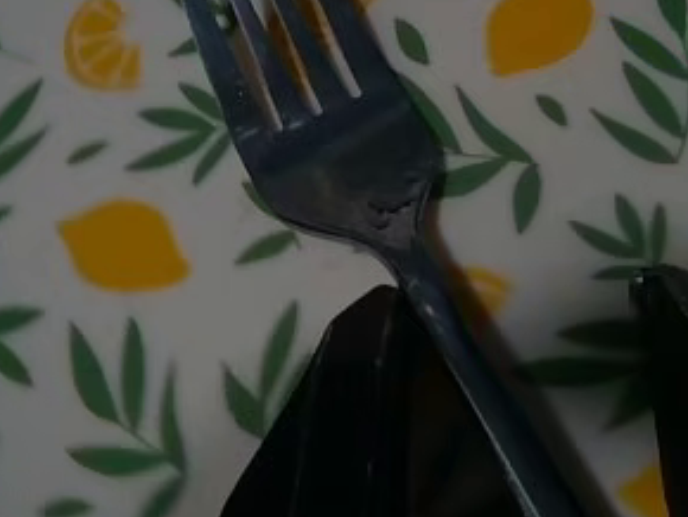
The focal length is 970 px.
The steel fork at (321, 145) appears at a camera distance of 0.129 metres.
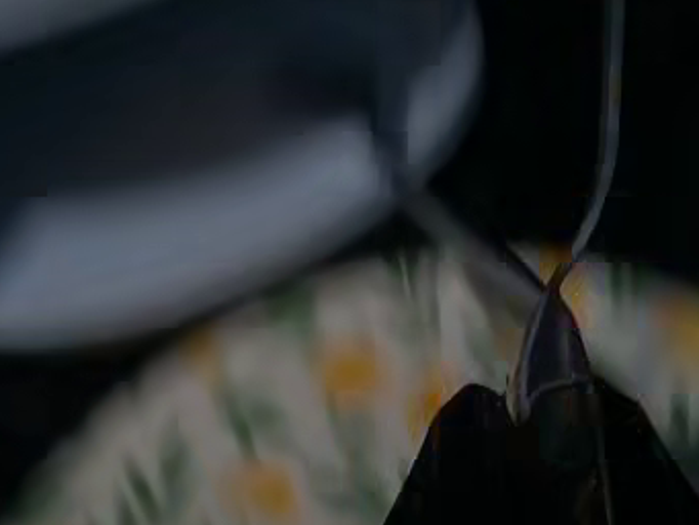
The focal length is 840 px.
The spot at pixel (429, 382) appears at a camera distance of 0.198 metres.
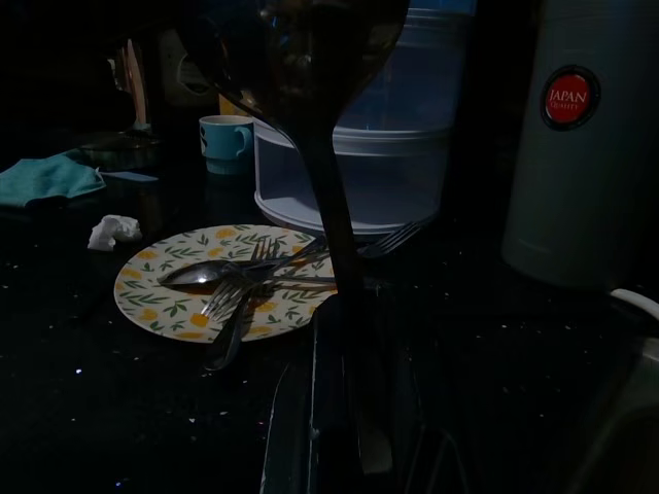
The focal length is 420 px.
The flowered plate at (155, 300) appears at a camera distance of 0.321 metres.
